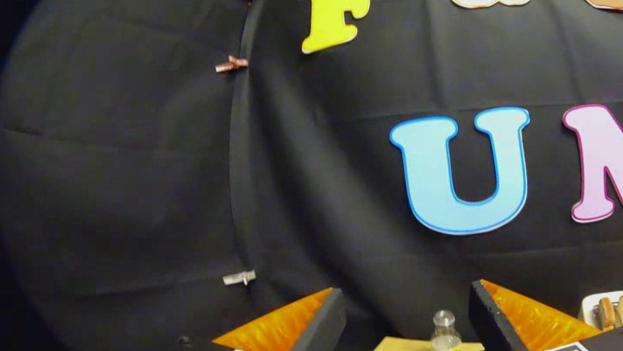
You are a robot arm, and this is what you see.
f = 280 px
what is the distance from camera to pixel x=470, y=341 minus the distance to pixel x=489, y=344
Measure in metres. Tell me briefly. 0.433 meters more distance.
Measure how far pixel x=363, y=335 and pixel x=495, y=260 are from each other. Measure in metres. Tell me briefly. 0.460 meters or so.
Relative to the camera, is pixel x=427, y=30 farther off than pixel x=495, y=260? yes
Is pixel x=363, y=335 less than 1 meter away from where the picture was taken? yes
